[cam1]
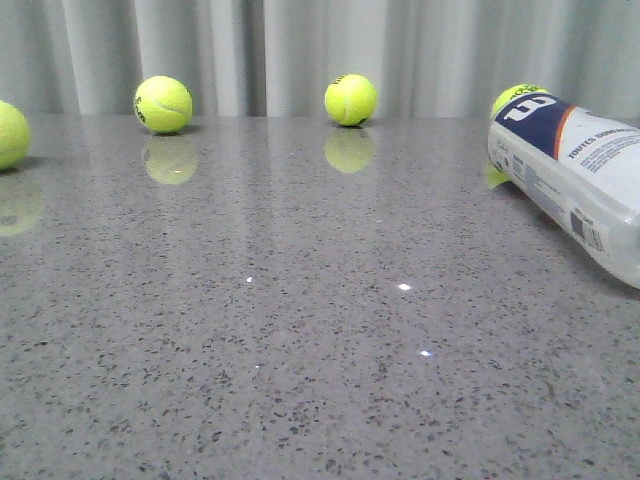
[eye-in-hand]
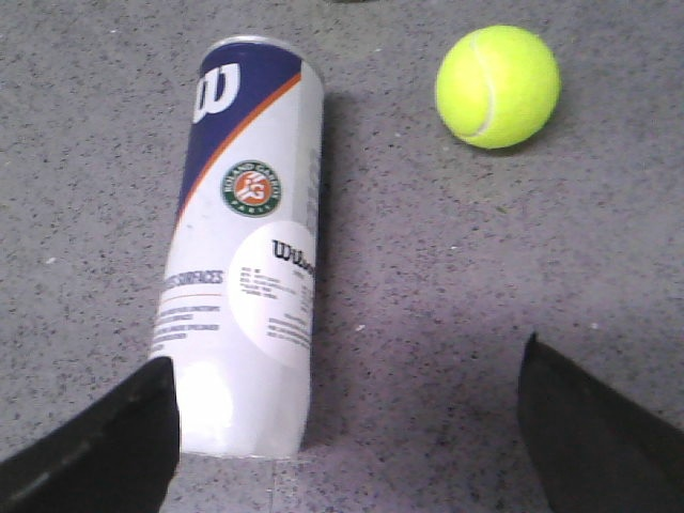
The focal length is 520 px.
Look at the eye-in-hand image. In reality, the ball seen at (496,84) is 63 mm wide.
